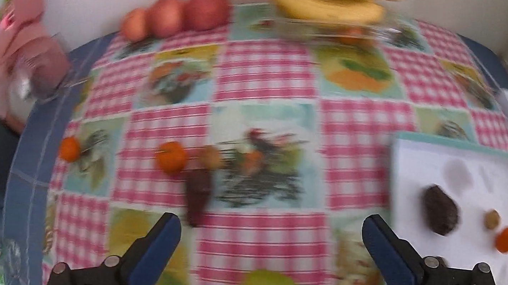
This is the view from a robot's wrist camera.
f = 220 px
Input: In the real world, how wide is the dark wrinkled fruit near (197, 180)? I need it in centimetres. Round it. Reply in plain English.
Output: Maybe 2 centimetres.
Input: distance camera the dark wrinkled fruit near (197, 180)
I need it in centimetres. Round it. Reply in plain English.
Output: 18 centimetres, roughly.
